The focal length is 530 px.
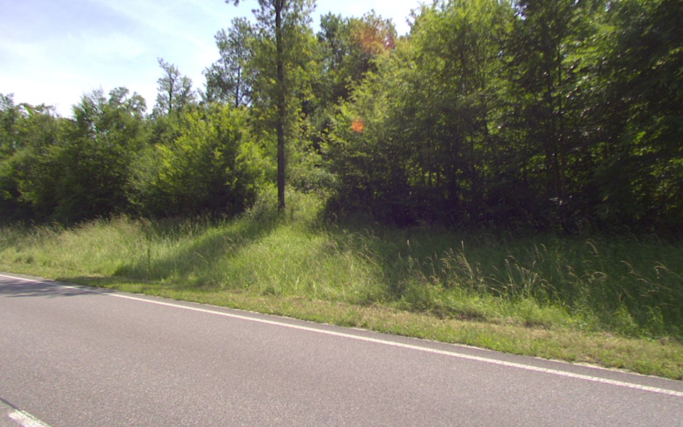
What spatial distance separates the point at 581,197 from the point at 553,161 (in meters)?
1.86

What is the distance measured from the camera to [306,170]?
2205 cm

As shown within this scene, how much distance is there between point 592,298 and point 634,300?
734mm

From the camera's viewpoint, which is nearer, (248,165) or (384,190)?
(384,190)

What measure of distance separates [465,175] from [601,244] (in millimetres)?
5912

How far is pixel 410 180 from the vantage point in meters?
16.8

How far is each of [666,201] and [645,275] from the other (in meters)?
3.01

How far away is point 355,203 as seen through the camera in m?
18.4

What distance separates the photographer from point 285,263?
44.9 ft

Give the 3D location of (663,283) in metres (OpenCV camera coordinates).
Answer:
(5.26, 1.12, 8.74)

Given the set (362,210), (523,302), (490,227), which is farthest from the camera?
(362,210)

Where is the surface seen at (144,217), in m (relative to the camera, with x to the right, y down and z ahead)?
(-9.68, 0.17, 25.68)

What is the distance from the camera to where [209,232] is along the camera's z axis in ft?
64.2

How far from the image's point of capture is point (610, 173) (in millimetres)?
13321

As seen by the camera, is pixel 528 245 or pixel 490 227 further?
pixel 490 227

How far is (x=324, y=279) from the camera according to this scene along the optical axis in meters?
12.3

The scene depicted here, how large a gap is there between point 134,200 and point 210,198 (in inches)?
259

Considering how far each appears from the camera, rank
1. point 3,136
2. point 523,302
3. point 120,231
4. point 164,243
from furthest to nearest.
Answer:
point 3,136
point 120,231
point 164,243
point 523,302

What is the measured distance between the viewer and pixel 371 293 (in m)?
9.81

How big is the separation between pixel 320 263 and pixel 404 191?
5.95m

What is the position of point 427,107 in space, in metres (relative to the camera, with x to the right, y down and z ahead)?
(2.40, -2.88, 14.73)

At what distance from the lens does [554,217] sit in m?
13.2

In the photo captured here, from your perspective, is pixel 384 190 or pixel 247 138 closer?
pixel 384 190
